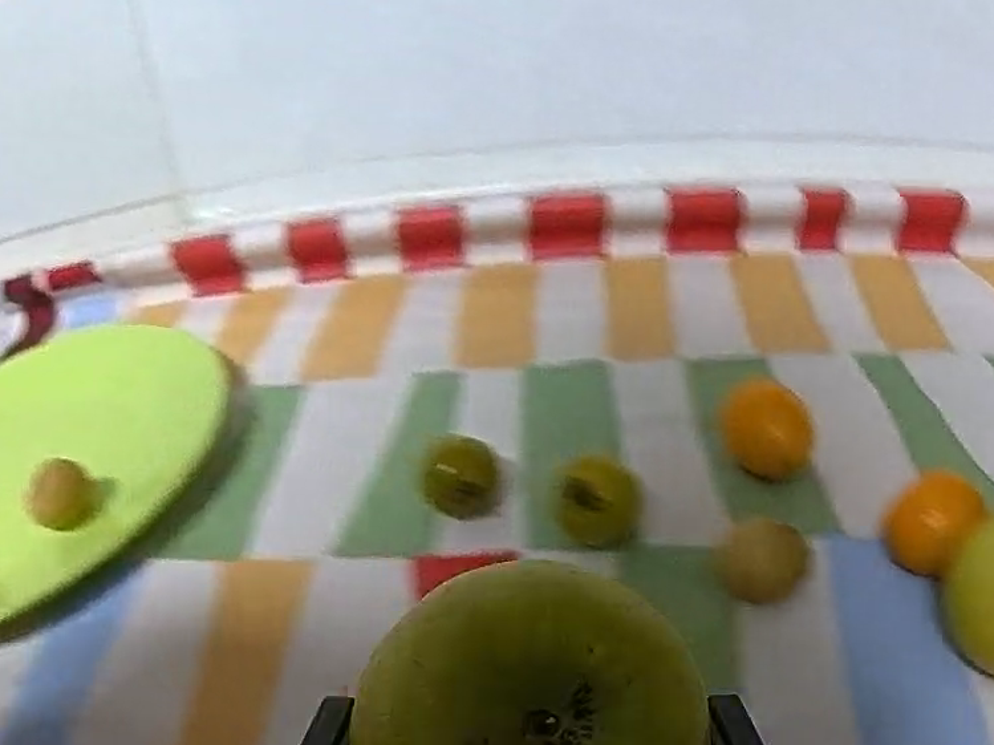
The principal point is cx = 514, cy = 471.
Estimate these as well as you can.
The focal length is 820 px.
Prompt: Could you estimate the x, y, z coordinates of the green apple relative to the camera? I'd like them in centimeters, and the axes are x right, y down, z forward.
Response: 0.0, 2.8, 9.2

